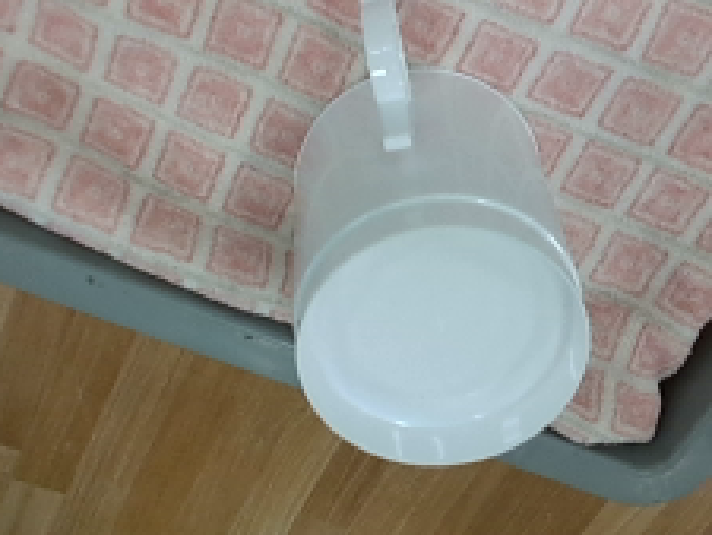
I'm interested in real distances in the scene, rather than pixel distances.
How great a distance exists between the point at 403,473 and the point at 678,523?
142 millimetres

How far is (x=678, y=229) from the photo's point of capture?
288mm

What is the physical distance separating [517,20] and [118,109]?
11.5 centimetres

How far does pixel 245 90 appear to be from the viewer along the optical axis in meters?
0.271

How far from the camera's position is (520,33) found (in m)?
0.258

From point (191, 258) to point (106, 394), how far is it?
0.196 metres

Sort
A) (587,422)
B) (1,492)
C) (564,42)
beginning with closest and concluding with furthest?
(564,42)
(587,422)
(1,492)

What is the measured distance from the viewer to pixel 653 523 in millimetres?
489

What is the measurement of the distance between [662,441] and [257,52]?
0.175 m

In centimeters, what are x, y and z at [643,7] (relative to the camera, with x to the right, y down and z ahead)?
(7.7, -6.9, 25.6)

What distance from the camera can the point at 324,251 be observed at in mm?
210

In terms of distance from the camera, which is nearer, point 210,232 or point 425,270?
point 425,270

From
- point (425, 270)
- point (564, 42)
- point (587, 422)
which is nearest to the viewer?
point (425, 270)

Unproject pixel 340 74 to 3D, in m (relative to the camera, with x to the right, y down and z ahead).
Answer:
(-0.004, -0.054, 0.267)

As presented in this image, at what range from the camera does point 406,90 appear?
22.5cm

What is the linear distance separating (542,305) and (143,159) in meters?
0.129

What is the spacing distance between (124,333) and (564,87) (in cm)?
24.1

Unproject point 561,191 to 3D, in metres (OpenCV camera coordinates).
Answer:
(0.061, -0.022, 0.285)

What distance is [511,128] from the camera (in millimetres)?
257

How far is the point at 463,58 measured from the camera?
0.264 meters

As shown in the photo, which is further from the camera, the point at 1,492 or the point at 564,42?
the point at 1,492

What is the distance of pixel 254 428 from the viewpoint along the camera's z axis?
0.458 metres

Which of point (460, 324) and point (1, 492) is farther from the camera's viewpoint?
point (1, 492)
